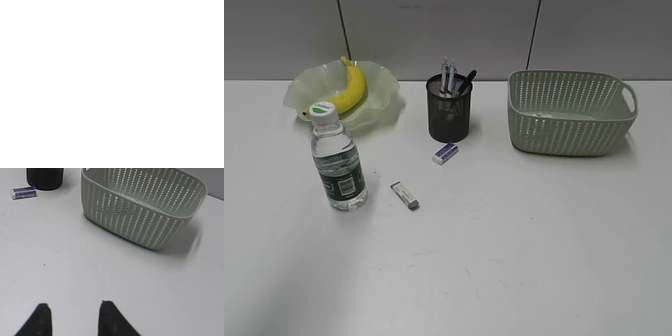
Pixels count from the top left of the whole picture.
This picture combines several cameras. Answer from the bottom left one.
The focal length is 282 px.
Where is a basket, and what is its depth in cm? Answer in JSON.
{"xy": [143, 197], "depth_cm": 58.9}
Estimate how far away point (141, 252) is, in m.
0.50
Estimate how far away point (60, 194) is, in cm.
58.1
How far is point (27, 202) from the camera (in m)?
0.55
